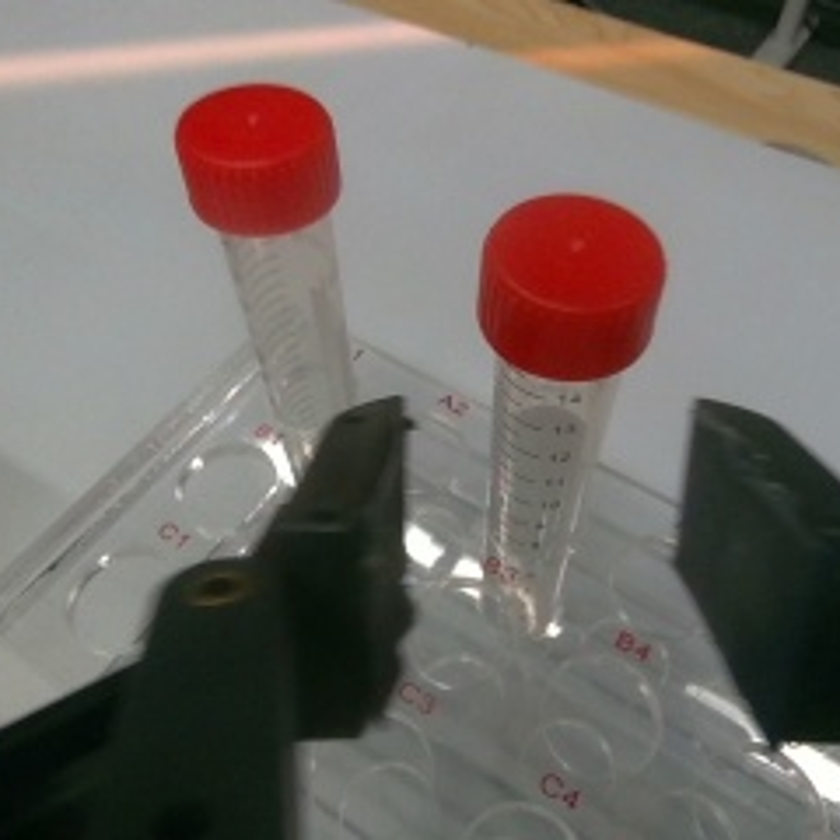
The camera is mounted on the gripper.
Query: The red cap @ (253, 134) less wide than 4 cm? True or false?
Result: True
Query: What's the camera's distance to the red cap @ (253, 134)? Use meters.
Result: 0.097 m
